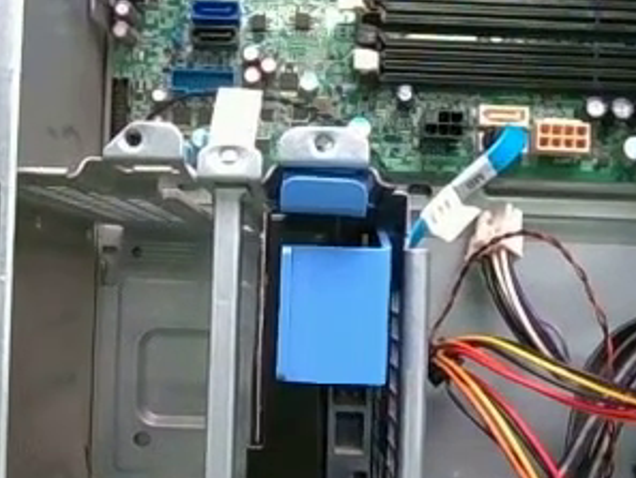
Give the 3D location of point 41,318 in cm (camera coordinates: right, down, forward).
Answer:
(-8.2, 2.4, 25.0)

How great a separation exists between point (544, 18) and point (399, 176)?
7.6 centimetres

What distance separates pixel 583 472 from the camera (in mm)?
250

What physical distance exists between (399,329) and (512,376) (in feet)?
0.294

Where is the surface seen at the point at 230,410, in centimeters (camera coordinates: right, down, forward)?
(-1.7, 3.3, 16.4)

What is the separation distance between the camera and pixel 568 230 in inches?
12.37

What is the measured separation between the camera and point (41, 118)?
0.798ft

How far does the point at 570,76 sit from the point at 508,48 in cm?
2.4

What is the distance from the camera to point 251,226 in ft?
0.558

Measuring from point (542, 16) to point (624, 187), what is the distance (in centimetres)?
6.9

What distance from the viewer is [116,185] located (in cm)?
18.9

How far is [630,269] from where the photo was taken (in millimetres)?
314

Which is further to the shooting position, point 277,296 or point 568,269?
point 568,269

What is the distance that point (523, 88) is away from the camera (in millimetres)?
302

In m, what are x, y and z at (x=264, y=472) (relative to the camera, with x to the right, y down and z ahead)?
(-0.011, 0.046, 0.164)

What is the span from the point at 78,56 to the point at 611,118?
0.603 feet

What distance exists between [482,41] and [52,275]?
0.547 ft

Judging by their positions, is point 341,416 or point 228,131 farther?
point 228,131

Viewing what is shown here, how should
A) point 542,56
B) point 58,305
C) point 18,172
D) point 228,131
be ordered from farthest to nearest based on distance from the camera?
1. point 542,56
2. point 58,305
3. point 228,131
4. point 18,172

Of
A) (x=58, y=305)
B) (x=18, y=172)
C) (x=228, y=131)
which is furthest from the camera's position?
(x=58, y=305)

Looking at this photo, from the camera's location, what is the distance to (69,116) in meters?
0.268

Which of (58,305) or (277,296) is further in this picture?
(58,305)

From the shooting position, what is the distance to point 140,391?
0.315 meters
